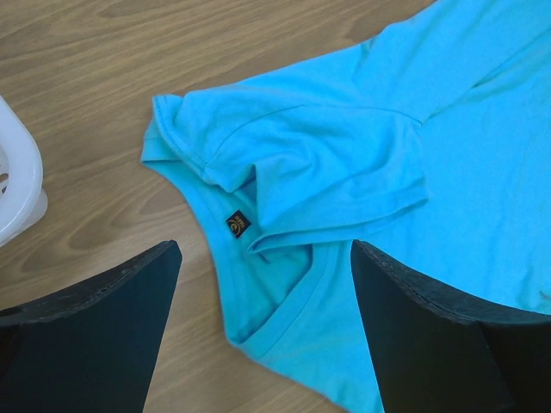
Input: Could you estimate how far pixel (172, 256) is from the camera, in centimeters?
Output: Somewhere near 14.3 cm.
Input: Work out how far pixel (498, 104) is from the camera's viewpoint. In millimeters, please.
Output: Looks like 333 mm.
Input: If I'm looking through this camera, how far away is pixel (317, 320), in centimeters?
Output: Its depth is about 27.1 cm.
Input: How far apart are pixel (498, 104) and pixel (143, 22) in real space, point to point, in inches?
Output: About 13.6 in, straight-line.
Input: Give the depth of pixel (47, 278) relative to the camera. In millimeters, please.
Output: Roughly 247 mm from the viewpoint.
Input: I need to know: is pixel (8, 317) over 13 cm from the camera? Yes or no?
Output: No.
